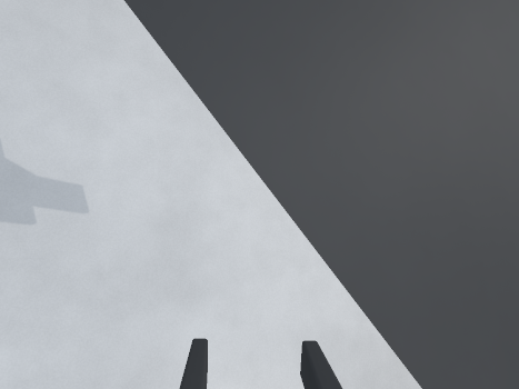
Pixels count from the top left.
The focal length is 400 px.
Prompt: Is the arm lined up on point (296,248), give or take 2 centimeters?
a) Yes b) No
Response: b

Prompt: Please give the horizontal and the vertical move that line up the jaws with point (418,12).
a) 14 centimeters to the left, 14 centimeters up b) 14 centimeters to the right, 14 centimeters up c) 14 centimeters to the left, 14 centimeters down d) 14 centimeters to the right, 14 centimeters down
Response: b

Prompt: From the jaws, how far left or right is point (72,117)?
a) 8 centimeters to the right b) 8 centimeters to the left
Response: b

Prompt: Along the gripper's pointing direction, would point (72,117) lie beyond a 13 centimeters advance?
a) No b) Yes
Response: a

